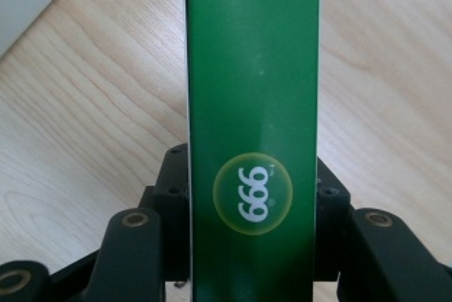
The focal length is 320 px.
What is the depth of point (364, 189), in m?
0.223
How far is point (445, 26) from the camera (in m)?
0.220
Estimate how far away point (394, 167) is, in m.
0.224
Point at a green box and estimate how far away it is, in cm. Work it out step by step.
Position in the image: (252, 15)
Edge pixels: (190, 152), (315, 152)
Apparent size = 315 - 190 = 125 px
Physical size ~ 2.7 cm
Depth = focal length * physical size / apparent size = 320 * 2.7 / 125 = 6.9 cm
